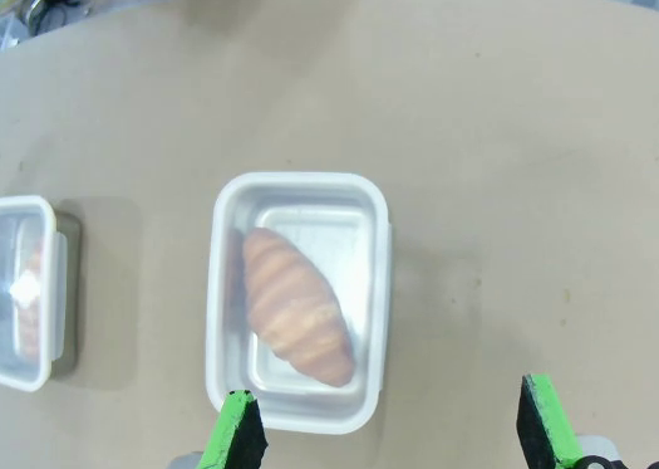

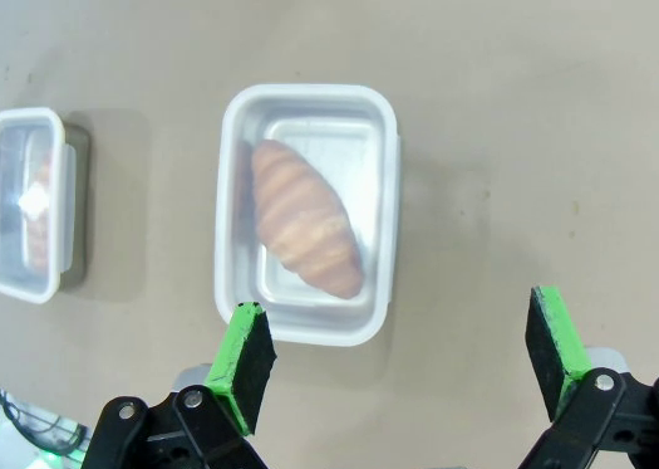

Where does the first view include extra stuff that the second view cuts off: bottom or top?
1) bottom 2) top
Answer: 2) top
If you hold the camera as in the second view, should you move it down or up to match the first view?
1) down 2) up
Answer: 2) up
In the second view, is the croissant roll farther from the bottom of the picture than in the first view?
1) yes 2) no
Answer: 1) yes
